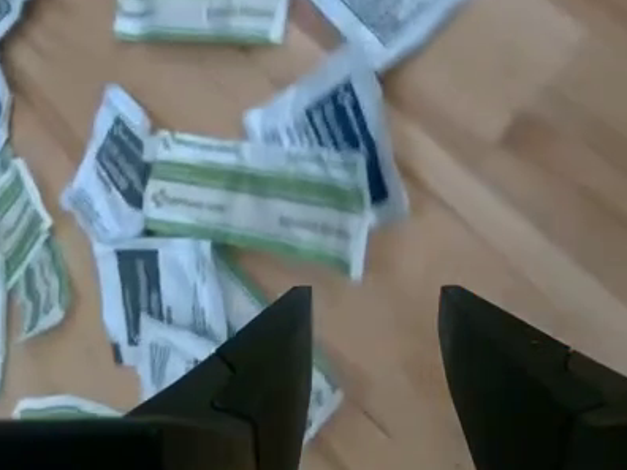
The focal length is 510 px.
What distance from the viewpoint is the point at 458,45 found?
5.21 inches

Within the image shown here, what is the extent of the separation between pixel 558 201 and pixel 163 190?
125 mm

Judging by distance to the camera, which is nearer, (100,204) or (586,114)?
(586,114)

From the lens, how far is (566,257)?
12.3 cm

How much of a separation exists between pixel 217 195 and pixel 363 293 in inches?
2.31

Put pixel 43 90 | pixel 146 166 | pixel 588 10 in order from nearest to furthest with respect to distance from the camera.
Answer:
pixel 588 10
pixel 146 166
pixel 43 90

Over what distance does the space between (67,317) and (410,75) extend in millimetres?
166

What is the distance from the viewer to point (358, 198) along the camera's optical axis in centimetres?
14.3

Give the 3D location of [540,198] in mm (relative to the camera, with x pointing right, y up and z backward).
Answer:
(56, 9, -125)

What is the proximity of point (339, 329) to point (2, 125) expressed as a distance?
0.178 metres

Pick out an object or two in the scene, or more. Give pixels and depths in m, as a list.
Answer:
- green-striped sachet (262, 203): 0.162 m

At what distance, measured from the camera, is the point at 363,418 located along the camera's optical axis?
0.496 ft

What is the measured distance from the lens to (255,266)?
166 mm

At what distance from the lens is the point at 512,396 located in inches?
2.82

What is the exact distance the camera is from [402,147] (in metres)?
0.141

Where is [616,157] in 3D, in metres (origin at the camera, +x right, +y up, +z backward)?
(0.071, 0.018, -0.116)

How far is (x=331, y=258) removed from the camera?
149mm

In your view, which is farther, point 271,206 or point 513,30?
point 271,206
